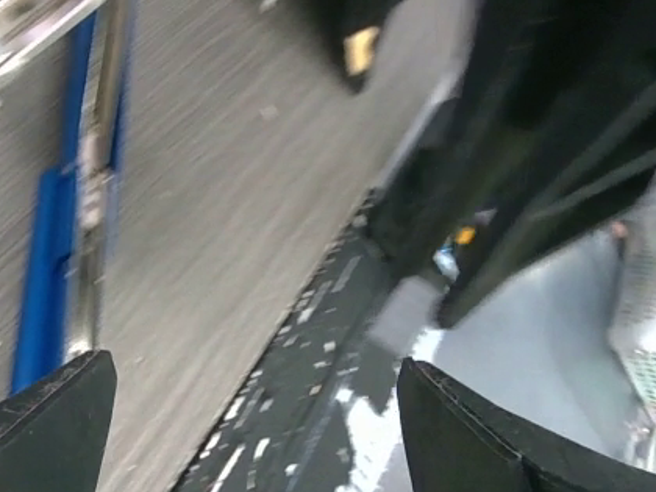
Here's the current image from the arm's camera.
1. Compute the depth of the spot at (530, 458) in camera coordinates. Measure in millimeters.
85 millimetres
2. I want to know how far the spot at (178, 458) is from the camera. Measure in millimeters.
305 millimetres
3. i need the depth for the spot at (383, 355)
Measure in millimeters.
443 millimetres
